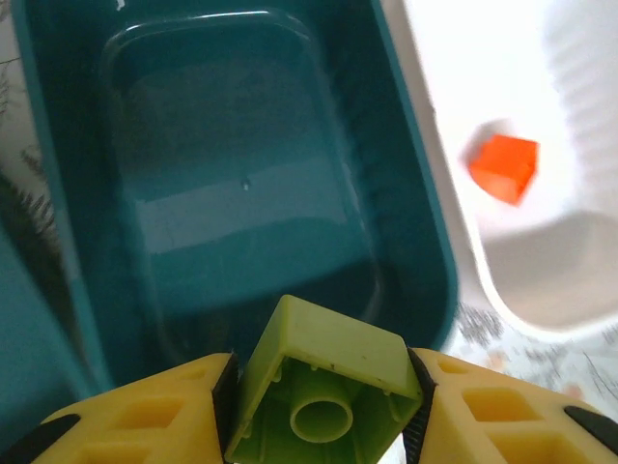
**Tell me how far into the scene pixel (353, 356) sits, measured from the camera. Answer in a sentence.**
The depth is 7.5 cm.

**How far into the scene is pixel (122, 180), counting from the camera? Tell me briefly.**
Estimated at 20.9 cm.

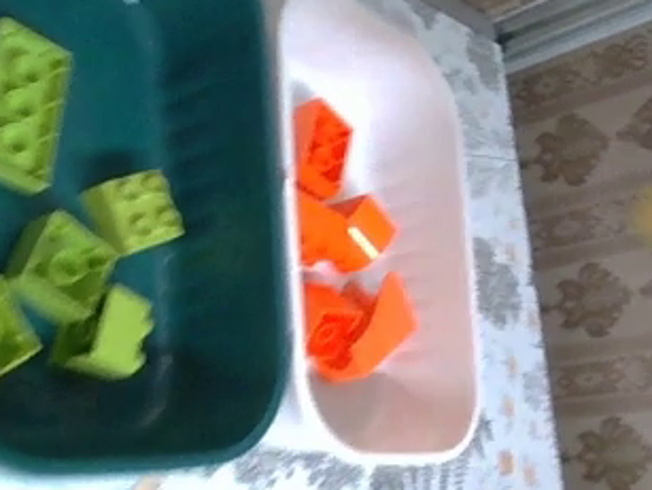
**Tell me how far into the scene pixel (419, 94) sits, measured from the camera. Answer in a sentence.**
The depth is 52.0 cm.

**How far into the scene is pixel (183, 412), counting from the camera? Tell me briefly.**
Estimated at 35.1 cm.

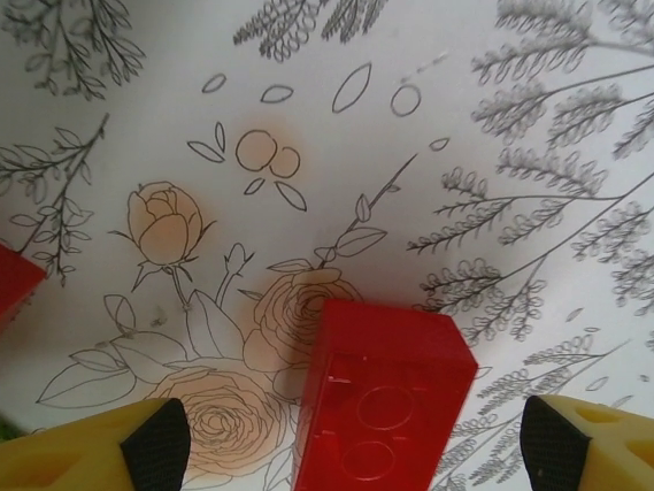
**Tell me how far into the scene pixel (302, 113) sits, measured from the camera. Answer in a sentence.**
The depth is 9.1 cm.

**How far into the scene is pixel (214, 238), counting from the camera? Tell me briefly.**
Estimated at 10.1 cm.

